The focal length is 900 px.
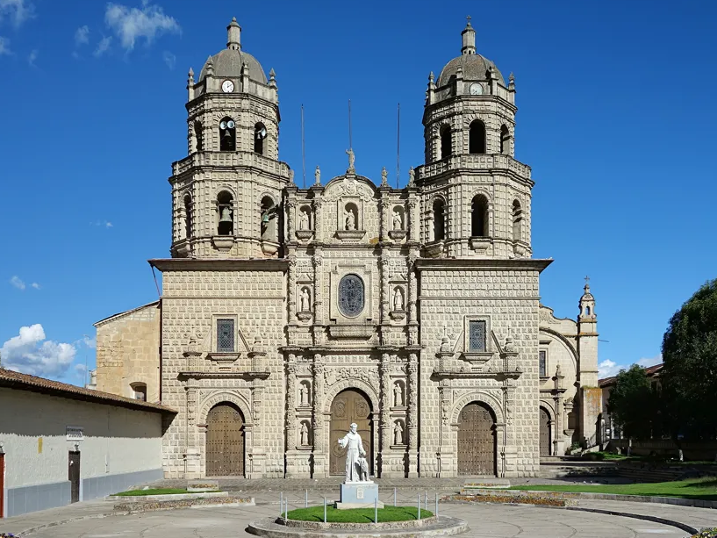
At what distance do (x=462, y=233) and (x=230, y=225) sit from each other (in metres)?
11.4

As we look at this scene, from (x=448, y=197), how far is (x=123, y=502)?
845 inches

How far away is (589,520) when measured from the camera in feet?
82.7

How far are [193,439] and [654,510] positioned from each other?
70.5 feet

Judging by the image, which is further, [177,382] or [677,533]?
[177,382]

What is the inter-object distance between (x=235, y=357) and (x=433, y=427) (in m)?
9.62

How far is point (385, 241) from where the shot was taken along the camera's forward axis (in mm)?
42421

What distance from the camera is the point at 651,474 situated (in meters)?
41.6

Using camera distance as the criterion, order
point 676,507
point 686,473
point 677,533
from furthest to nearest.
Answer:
point 686,473
point 676,507
point 677,533

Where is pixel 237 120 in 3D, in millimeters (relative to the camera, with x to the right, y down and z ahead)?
(-5907, -7235, 44080)

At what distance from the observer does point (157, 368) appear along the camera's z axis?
42.4 meters

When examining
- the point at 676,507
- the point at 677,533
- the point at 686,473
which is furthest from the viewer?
the point at 686,473

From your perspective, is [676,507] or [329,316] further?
[329,316]

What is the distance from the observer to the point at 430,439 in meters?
41.2

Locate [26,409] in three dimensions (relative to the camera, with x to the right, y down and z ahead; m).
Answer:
(-9.93, 4.20, 27.18)

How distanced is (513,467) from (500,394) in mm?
3296

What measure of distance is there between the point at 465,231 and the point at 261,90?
40.6 feet

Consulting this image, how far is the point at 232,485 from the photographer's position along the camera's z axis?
38.4m

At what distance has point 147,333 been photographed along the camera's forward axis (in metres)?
42.5

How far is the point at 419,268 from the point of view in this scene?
42146mm

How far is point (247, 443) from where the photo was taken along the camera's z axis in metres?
41.3

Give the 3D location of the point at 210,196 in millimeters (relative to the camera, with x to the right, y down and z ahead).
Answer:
(-7101, -3489, 43311)

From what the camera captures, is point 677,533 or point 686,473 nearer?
point 677,533
